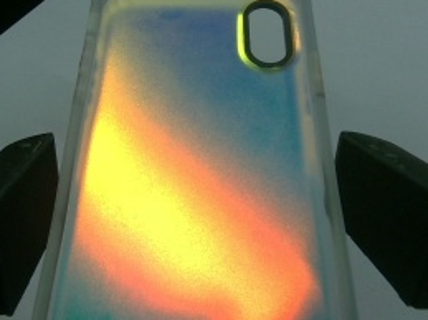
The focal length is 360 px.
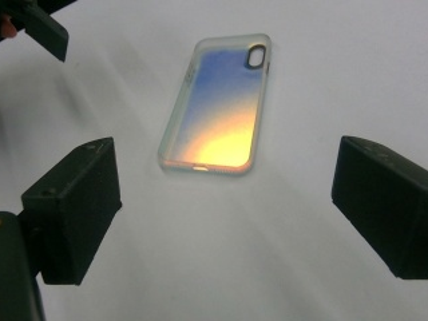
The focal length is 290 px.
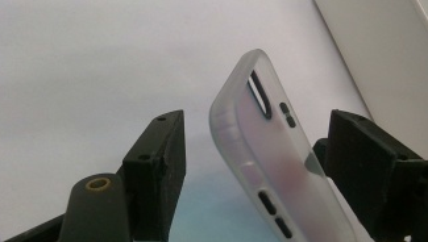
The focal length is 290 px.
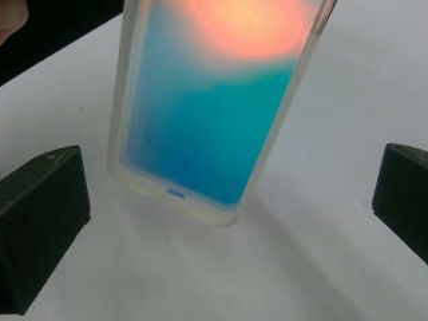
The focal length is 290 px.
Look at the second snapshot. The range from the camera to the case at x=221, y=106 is 247mm.
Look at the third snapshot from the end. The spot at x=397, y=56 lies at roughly 237mm from the camera.
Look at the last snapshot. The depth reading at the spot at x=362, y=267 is 153mm.
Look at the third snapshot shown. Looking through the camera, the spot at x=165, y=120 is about 97mm away.
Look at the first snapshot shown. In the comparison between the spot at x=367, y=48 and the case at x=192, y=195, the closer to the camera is the case at x=192, y=195.
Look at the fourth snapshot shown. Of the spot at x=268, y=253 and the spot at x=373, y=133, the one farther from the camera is the spot at x=373, y=133.
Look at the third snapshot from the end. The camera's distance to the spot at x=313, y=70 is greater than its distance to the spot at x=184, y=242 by 59mm.
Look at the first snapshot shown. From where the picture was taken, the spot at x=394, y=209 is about 86mm away.
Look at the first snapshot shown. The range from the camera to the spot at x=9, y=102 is 304mm.
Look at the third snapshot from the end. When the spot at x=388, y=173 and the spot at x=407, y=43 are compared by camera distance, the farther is the spot at x=407, y=43.
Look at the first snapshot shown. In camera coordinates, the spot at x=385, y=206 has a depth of 88mm.
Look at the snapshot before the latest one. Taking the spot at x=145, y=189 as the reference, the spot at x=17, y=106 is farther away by 87mm.
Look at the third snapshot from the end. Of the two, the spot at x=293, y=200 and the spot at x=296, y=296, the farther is the spot at x=293, y=200.
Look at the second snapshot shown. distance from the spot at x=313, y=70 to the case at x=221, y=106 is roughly 84mm
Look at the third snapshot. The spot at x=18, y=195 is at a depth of 147mm.
